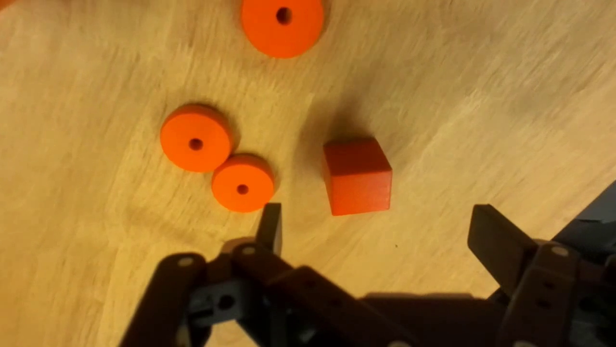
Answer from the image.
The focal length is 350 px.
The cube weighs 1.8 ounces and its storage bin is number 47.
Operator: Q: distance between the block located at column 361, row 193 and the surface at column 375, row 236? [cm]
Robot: 7.9 cm
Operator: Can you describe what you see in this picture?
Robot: A red-orange cube and several orange discs with holes in their centres lie on a wooden surface, with a black gripper at the bottom edge.
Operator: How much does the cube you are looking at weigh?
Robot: The cube weighs 1.8 ounces.
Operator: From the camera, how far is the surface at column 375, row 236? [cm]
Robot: 25.1 cm
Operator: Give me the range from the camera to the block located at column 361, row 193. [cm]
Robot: 18.3 cm
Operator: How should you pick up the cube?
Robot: Grip two opposite sides gently.
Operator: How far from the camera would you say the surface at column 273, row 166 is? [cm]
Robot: 21.0 cm
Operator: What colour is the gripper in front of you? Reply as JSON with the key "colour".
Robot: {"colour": "black"}
